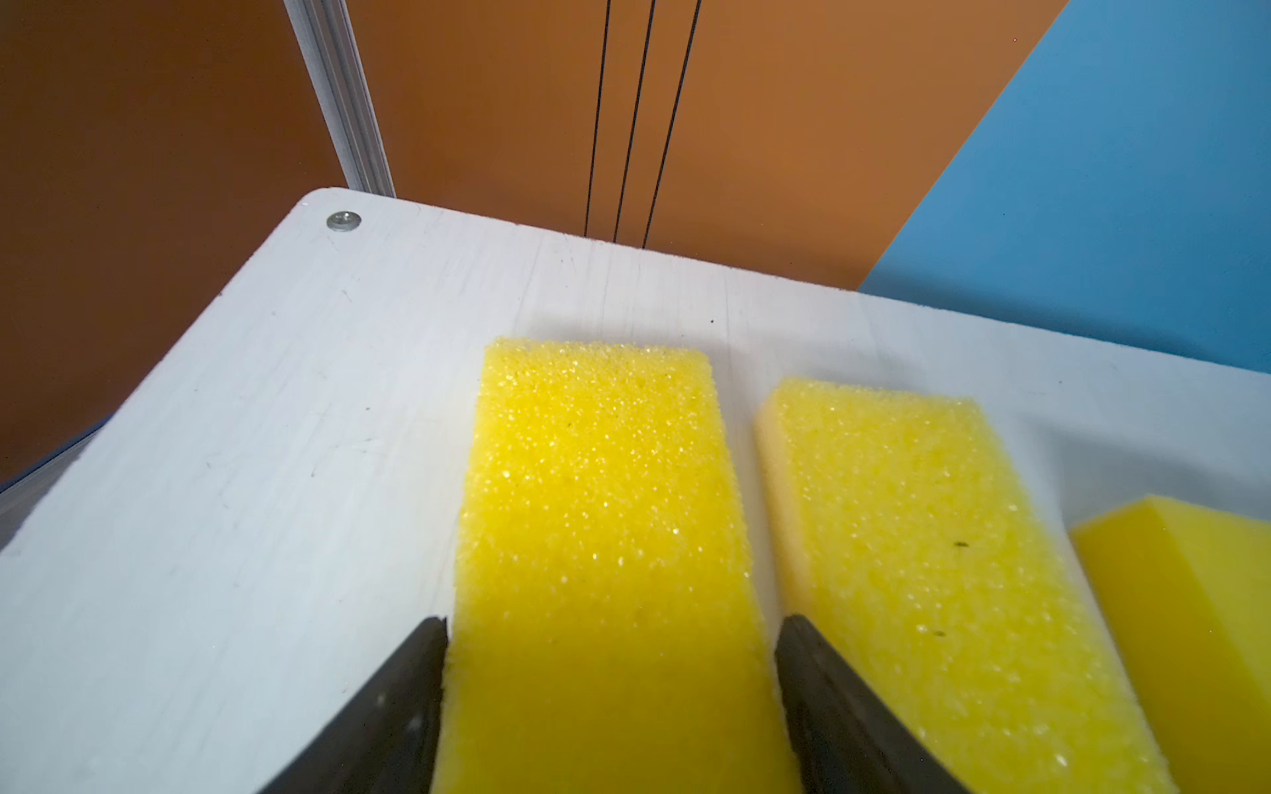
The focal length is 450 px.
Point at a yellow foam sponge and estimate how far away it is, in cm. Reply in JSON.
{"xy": [611, 679], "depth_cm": 8.3}
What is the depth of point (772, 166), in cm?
36.2
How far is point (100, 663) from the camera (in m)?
0.09
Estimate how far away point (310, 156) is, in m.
0.56
